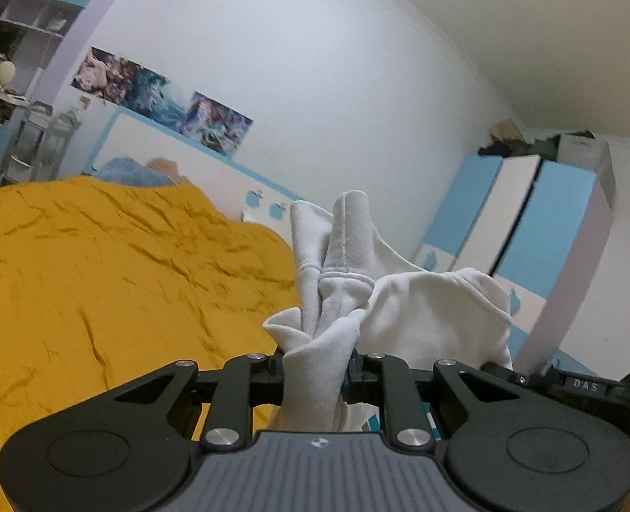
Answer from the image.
(1) Camera-to-yellow-orange cover at (98, 287) range? No need to be exact. Tell me briefly.
Solution: About 0.6 m.
(2) Please tell me the depth of the point at (199, 221) as seen from the camera. No need to be exact. Answer in a sentence.
Solution: It's roughly 1.5 m from the lens.
(3) For my depth test, please say which of the point at (442, 261) and the point at (187, 262) is the farther object. Answer in a sentence.
Solution: I think the point at (442, 261).
(4) Which lies at a shorter distance from the camera: the point at (115, 170) or the point at (439, 128)? Answer in a sentence.
Solution: It looks like the point at (115, 170) is nearer.
(5) camera to the point at (358, 154) distance pls
No need to be exact. Tell me briefly.
Solution: About 2.2 m from the camera.
